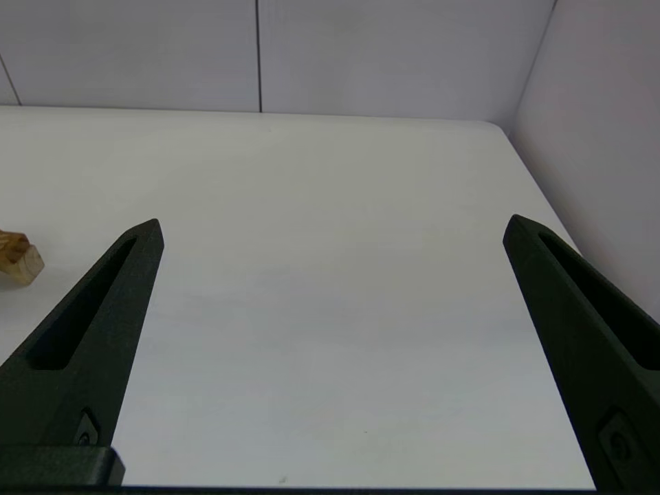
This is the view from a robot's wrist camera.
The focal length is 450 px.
Point column 225, row 235 lies at roughly 459 millimeters from the camera.
Point column 82, row 91 lies at roughly 641 millimeters from the camera.
Point column 265, row 85 lies at roughly 643 millimeters from the camera.
Point column 304, row 178 lies at roughly 554 millimeters from the camera.
Point column 362, row 203 lies at roughly 519 millimeters from the camera.
Point column 307, row 162 lies at roughly 583 millimeters from the camera.
The picture puts point column 166, row 27 at a depth of 586 millimeters.
